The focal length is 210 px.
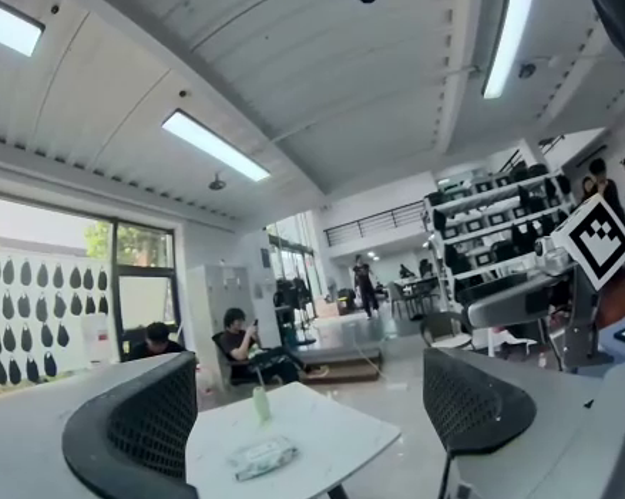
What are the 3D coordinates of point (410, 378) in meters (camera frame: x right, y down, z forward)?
(1.115, 1.477, 2.102)

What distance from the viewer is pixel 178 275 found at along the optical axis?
290.4cm

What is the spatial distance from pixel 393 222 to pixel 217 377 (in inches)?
178.56

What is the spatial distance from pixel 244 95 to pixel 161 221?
2.181 m

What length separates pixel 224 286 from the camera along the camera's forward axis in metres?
2.933

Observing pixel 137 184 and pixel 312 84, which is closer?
pixel 312 84

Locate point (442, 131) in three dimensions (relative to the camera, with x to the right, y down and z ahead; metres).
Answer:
(1.672, -1.528, 2.317)

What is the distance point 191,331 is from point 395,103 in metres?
3.811

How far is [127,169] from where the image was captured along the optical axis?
1897 millimetres

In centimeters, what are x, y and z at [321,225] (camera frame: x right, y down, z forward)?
(21.4, -60.6, 531.2)

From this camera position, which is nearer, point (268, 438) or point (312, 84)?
point (268, 438)

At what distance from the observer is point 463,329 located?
199.7cm

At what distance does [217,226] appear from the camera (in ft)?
11.750

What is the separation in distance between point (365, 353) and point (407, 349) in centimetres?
75.5

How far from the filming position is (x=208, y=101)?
1.495m

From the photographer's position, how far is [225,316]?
2.394m

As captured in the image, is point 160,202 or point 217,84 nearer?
point 217,84

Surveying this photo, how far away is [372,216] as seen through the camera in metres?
4.995

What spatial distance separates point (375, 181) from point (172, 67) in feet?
9.405

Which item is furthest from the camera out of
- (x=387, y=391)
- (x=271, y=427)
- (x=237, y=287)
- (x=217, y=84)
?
(x=237, y=287)

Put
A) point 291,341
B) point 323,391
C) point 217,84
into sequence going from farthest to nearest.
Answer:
point 291,341, point 323,391, point 217,84

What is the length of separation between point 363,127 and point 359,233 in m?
3.002

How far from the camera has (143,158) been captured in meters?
1.846
